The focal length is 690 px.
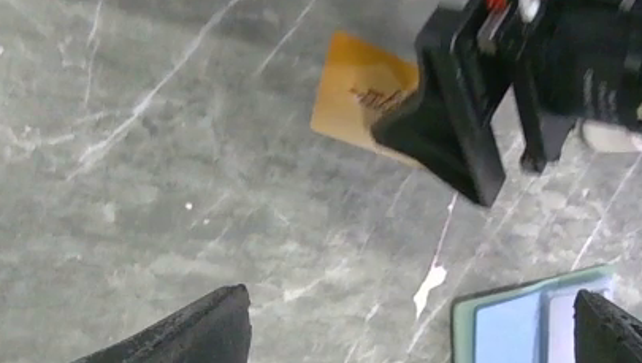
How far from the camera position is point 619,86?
0.247m

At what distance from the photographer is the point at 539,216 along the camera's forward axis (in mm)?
445

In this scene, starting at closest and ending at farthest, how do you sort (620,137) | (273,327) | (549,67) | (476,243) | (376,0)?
(549,67) < (273,327) < (376,0) < (476,243) < (620,137)

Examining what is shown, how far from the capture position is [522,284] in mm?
438

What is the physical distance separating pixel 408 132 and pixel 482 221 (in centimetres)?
12.1

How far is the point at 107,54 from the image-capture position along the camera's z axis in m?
0.307

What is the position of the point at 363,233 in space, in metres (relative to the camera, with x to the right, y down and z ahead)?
(0.024, 0.029, 0.373)

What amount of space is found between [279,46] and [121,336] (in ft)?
0.502

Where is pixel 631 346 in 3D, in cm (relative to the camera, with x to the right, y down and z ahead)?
(4.8, 2.6, 9.9)

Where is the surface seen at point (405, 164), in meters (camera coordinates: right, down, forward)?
(0.048, -0.010, 0.386)

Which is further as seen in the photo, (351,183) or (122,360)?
(351,183)

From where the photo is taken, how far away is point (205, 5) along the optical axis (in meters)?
0.327

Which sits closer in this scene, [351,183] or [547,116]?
[547,116]

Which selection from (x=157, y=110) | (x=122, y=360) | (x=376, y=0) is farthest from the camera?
(x=376, y=0)

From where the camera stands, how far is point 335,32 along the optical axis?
36.1 cm

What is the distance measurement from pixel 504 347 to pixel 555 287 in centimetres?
6.2

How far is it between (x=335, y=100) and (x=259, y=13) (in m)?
0.057

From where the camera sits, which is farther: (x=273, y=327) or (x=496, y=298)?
(x=496, y=298)

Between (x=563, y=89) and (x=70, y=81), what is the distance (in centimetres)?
20.0

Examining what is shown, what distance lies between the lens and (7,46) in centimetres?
28.9

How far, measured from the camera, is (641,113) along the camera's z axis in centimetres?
24.7

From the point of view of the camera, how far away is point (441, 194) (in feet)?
1.312

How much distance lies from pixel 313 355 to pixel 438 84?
0.167 m
